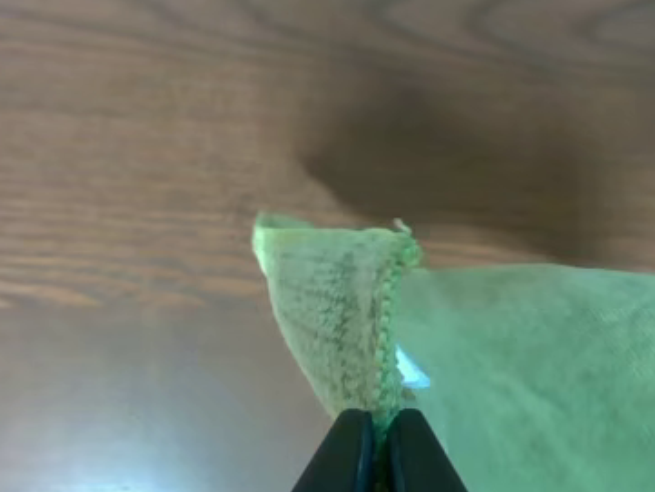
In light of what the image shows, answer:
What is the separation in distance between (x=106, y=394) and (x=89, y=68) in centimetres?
24.6

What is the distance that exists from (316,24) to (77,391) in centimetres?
33.8

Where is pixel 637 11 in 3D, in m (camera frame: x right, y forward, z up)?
(0.296, 0.531, 0.224)

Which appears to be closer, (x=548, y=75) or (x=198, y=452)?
(x=198, y=452)

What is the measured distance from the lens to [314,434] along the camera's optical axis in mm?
446

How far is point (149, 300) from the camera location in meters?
0.447

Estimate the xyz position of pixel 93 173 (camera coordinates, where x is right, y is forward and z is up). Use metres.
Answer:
(-0.174, 0.455, 0.055)

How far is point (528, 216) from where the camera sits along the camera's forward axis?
48.9 cm

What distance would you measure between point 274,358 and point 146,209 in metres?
0.148

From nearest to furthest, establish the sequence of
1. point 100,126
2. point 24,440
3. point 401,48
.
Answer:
point 24,440, point 100,126, point 401,48

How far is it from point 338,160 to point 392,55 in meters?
0.106

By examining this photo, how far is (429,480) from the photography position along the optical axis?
2.69 inches

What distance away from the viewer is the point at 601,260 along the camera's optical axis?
491 mm

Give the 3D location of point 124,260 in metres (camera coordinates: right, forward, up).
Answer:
(-0.149, 0.449, -0.010)

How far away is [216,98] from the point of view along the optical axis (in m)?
0.474

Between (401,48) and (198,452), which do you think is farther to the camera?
(401,48)

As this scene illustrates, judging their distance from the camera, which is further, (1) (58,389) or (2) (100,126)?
(2) (100,126)

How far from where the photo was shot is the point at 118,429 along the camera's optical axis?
0.432 meters

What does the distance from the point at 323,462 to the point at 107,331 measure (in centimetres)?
40.0

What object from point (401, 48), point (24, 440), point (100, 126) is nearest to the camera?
point (24, 440)

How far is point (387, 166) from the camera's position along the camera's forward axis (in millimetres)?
482

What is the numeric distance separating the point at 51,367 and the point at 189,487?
0.423 feet

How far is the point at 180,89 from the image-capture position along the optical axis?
0.471 metres
